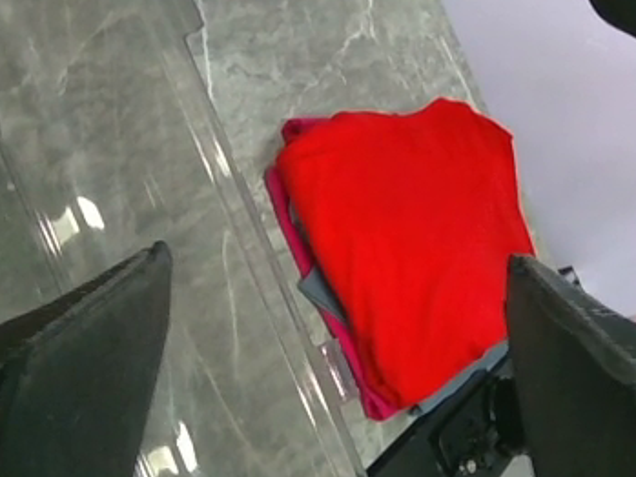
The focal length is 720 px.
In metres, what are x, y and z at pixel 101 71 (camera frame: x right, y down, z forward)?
(-0.134, -0.104, 0.445)

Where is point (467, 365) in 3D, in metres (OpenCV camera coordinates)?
(0.126, 0.105, 0.600)

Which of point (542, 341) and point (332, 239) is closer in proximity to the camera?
point (542, 341)

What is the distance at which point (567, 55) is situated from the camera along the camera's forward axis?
79.1 centimetres

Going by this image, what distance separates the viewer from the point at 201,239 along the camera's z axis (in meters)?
0.467

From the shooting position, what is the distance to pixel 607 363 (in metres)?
0.087

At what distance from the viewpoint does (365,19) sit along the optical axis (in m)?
0.689

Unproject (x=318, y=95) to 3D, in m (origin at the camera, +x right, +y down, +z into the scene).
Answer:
(0.000, -0.121, 0.599)

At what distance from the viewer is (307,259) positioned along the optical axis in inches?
20.46

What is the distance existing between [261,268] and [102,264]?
11.7 centimetres

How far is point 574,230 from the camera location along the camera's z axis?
2.783ft

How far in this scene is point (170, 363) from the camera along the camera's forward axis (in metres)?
0.425

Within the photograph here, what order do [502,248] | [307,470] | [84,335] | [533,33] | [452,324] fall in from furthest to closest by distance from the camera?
[533,33], [502,248], [452,324], [307,470], [84,335]

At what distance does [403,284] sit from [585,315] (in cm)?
43.0

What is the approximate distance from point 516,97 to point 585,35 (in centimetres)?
10.9

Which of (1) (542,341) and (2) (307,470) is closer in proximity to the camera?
(1) (542,341)

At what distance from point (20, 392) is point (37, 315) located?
0.022m

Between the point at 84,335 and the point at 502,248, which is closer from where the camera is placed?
the point at 84,335

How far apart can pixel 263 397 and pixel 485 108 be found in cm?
50.9

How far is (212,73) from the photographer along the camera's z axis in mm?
514

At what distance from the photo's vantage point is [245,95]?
534 mm

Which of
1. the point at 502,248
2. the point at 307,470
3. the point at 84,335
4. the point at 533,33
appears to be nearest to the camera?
the point at 84,335

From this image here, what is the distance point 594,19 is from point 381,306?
1.531ft
